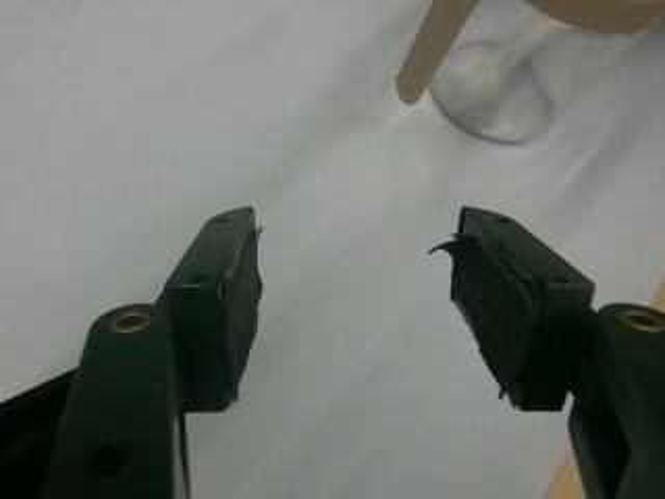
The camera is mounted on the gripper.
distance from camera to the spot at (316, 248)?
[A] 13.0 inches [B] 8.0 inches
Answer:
B
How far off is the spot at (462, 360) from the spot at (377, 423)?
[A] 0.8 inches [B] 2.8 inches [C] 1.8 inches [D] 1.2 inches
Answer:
C
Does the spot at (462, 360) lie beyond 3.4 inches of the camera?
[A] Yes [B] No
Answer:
A
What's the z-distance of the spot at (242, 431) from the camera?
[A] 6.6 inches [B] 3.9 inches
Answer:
A
